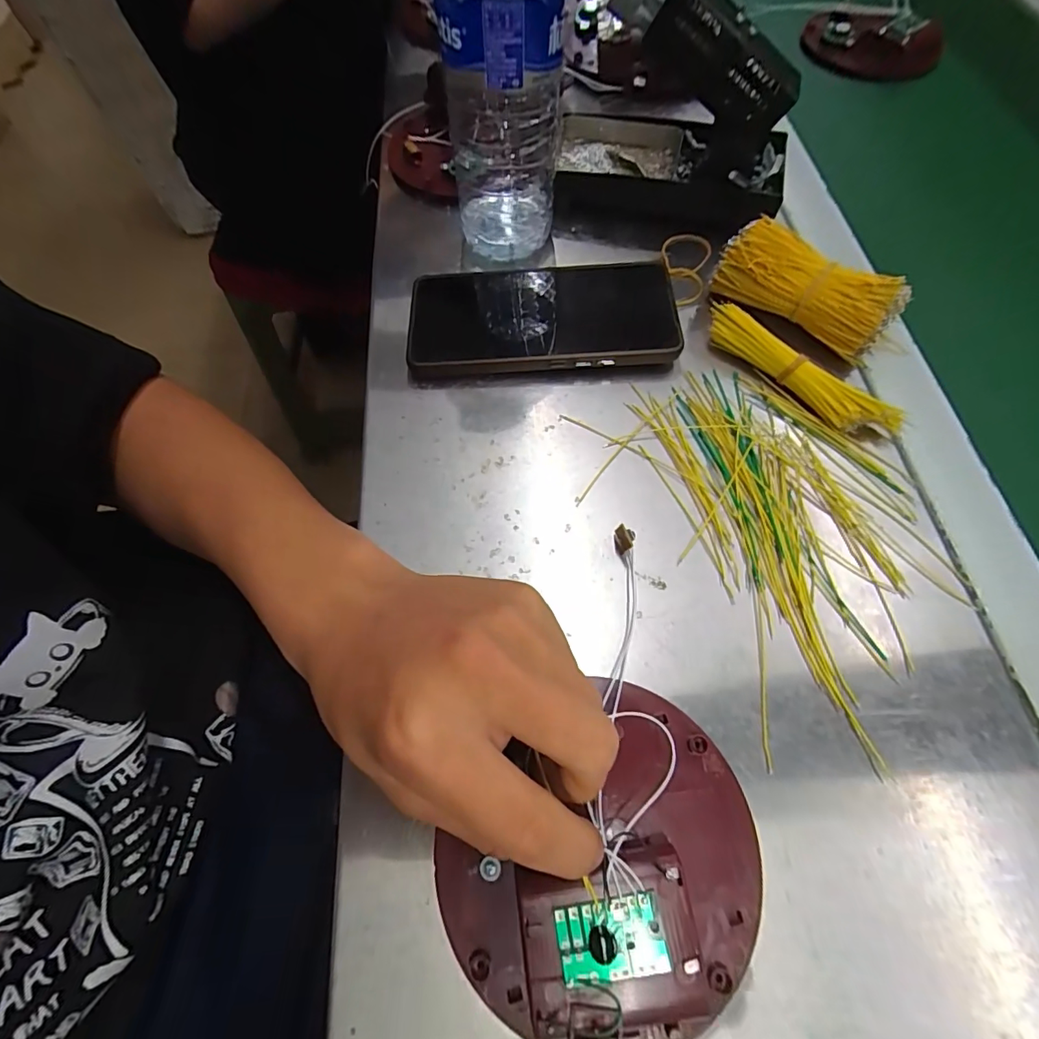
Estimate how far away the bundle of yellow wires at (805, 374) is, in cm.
27.1
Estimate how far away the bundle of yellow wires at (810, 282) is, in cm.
28.3
